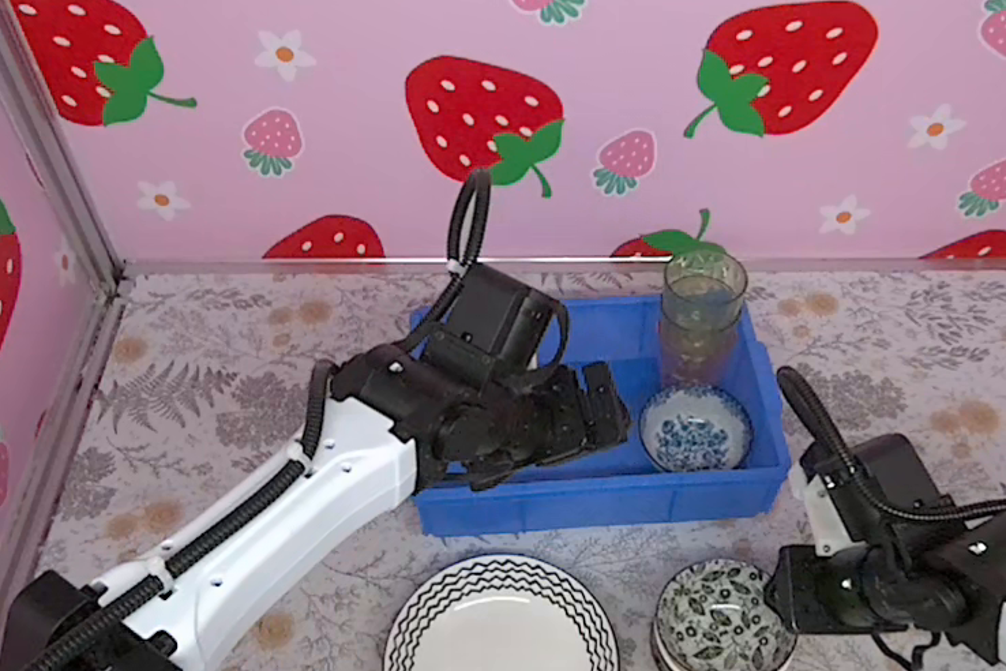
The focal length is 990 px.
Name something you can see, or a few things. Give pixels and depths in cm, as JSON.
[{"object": "yellow transparent cup", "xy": [701, 336], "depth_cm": 100.9}, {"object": "white plate with patterned rim", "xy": [498, 667], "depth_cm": 89.0}]
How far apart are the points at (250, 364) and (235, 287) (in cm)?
12.3
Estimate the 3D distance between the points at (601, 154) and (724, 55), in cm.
17.7
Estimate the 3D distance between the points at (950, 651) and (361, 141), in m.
0.816
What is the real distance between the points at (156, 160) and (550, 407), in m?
0.658
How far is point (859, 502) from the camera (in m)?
0.672
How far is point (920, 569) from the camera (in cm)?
61.8
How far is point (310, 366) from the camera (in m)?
1.149
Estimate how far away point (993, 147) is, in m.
1.155
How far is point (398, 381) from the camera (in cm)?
59.5
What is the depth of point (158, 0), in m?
1.008
